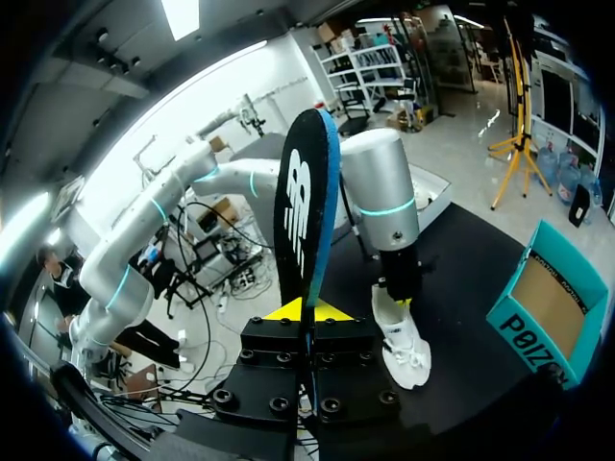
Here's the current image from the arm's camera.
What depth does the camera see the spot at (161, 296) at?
The z-distance from the camera to the spot at (161, 296) is 2.37 m.
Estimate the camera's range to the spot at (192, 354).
From the viewpoint of this photo, the spot at (192, 354) is 1.49 m away.
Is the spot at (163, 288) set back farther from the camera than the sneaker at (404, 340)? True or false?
True
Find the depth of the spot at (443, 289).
In this image, the depth of the spot at (443, 289) is roughly 0.46 m.
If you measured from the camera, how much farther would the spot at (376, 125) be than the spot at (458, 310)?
The spot at (376, 125) sits deeper in the scene than the spot at (458, 310), by 2.90 m.
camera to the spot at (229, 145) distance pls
The scene depth at the spot at (229, 145) is 3.98 m.
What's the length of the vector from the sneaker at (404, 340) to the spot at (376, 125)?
The real-world distance between the sneaker at (404, 340) and the spot at (376, 125) is approximately 3.77 m.
